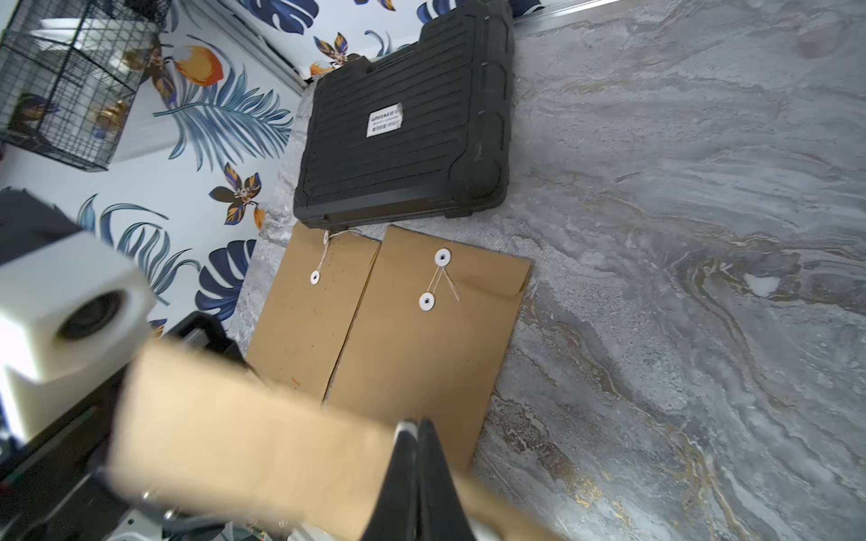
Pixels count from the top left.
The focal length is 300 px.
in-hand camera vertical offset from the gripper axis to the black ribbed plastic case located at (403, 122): Up by 6.4 cm
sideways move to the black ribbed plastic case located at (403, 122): Left by 2.8 cm
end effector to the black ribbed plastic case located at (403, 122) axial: 41.2 cm
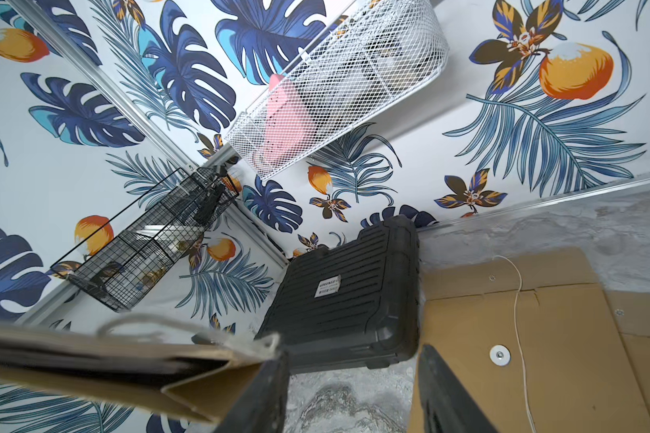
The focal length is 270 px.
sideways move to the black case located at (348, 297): Left by 1.6 cm
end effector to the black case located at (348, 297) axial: 31.4 cm
